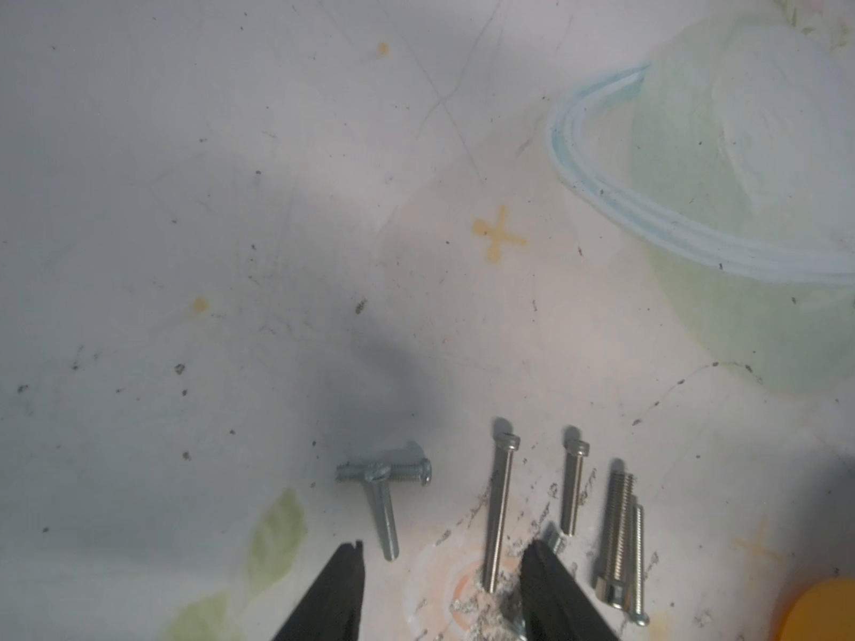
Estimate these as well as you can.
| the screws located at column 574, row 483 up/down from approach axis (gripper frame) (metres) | down by 0.027 |
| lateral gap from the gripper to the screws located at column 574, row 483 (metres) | right by 0.054 |
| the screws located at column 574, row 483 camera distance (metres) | 0.147 |
